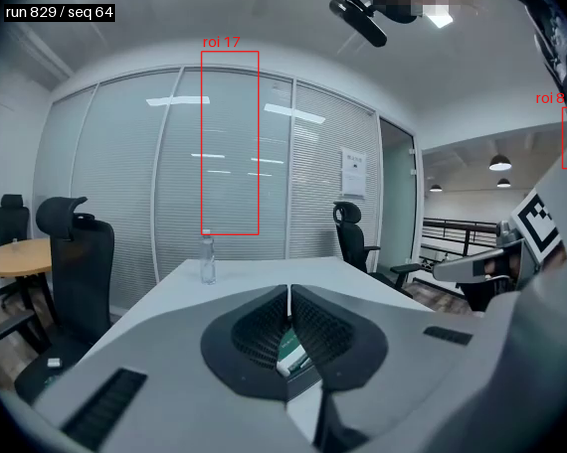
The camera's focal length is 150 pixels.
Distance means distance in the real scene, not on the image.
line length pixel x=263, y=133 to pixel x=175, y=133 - 0.721 m
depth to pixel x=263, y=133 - 1.102 m
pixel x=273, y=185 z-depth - 1.176 m
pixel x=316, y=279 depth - 0.693 m
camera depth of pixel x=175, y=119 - 0.903 m
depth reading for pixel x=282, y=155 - 1.163 m
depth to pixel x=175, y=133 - 0.925 m
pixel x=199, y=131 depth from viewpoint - 0.973 m
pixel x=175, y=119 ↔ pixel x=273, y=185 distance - 1.000 m
